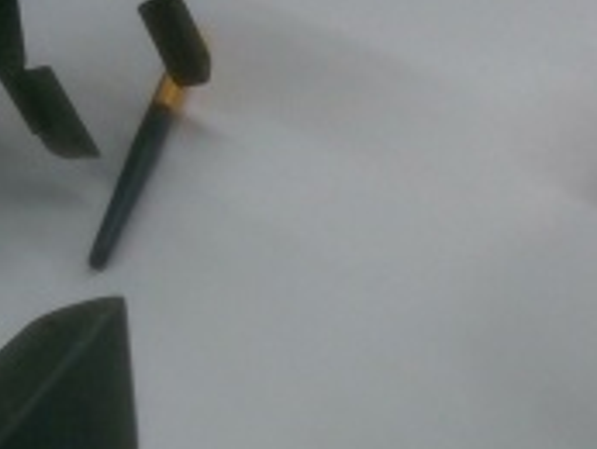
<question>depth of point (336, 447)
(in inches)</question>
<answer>Roughly 8.2in</answer>
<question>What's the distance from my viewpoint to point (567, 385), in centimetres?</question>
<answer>Roughly 21.6cm</answer>
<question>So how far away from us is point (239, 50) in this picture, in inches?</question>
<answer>Roughly 16.2in</answer>
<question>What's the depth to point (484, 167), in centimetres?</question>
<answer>Roughly 30.4cm</answer>
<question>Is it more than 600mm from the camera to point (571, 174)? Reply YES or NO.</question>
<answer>NO</answer>
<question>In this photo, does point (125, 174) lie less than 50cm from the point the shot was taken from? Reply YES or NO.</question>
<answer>YES</answer>
